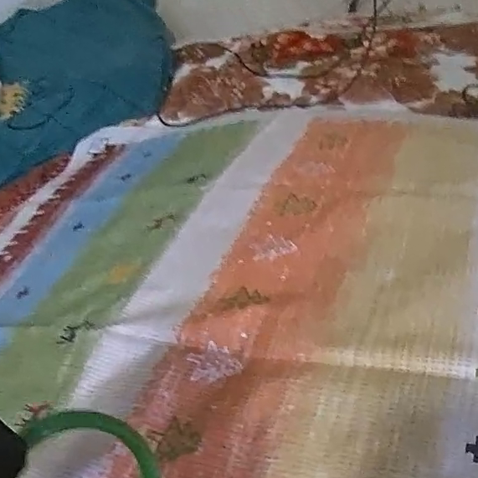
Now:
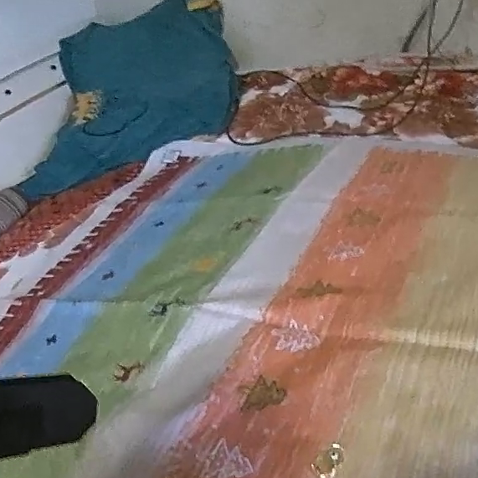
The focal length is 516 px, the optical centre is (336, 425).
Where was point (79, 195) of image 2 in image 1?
[4, 197]
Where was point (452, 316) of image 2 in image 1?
[398, 326]
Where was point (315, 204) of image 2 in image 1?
[243, 192]
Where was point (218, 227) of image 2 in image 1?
[137, 226]
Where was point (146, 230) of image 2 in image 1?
[64, 235]
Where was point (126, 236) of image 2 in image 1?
[45, 243]
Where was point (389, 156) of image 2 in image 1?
[330, 128]
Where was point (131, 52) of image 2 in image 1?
[58, 36]
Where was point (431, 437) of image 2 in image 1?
out of view
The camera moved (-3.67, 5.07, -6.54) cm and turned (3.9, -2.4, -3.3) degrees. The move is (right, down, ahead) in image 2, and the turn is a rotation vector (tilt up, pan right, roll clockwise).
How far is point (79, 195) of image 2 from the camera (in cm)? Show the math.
Same point in image 1: (4, 197)
Lens distortion: too large to triangulate
Depth by eye ≈ 74.5 cm
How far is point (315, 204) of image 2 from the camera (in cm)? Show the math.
Same point in image 1: (243, 192)
Lens distortion: too large to triangulate
Depth by eye ≈ 57.5 cm
